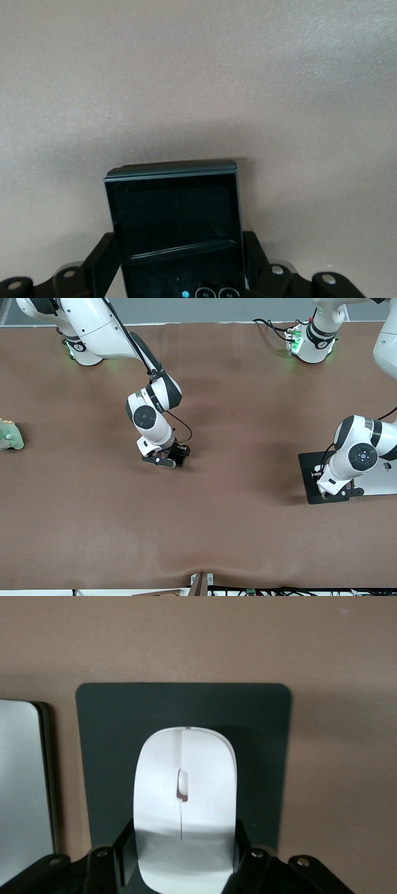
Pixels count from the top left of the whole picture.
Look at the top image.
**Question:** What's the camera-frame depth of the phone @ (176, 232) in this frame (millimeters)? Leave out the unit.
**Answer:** 129

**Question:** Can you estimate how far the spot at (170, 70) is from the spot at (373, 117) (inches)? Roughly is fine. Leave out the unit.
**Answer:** 4

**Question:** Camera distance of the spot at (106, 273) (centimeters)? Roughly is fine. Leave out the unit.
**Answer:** 13

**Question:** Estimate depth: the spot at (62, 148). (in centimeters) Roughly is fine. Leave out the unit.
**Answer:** 15

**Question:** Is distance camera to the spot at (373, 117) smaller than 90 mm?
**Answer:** no

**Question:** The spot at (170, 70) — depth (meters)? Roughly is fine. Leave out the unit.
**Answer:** 0.14

